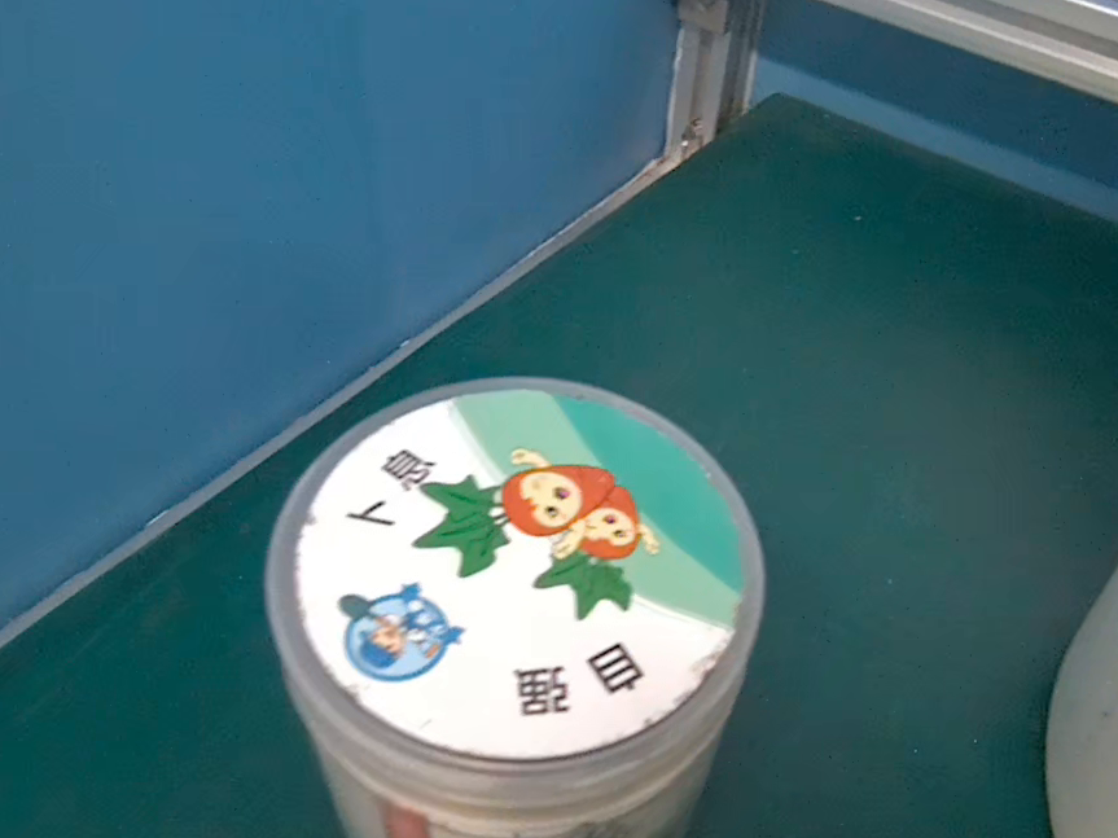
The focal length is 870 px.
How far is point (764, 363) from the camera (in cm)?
31.9
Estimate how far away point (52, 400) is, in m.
0.238
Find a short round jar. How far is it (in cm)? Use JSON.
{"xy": [514, 658], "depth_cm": 13.4}
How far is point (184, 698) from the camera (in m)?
0.216
